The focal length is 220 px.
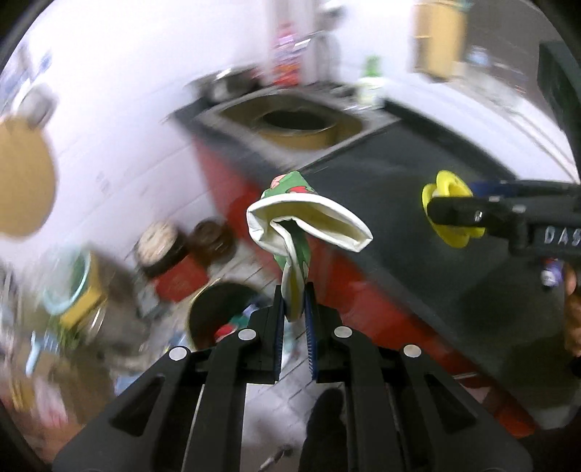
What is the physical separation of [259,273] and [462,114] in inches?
42.37

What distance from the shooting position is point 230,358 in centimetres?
6.5

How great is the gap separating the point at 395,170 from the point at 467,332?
12.82 inches

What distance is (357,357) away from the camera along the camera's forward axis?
0.06m

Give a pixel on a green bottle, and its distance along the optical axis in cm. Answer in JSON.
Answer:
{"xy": [370, 78], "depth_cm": 51.6}

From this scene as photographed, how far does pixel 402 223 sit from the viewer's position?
1.049 ft

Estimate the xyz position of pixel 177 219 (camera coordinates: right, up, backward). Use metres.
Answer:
(-0.580, 0.081, -1.041)

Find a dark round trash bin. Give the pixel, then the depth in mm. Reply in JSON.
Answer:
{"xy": [218, 316], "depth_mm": 633}

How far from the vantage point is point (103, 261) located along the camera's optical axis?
79.9 cm

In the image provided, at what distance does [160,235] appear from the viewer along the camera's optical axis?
854 millimetres

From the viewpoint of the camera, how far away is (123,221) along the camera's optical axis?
0.81 meters

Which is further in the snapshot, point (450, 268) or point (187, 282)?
point (187, 282)

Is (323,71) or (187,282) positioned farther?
(187,282)

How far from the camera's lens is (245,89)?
2.206ft

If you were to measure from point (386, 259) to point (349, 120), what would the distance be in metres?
0.45

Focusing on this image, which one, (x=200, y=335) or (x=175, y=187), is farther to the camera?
(x=175, y=187)

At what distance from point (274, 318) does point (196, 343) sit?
0.52 meters

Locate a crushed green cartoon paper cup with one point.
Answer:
(301,225)

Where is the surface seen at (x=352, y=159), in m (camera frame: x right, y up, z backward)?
(0.125, 0.155, -0.422)

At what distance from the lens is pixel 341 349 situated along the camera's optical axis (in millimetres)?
73

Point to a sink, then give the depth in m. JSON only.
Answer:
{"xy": [298, 123], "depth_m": 0.613}
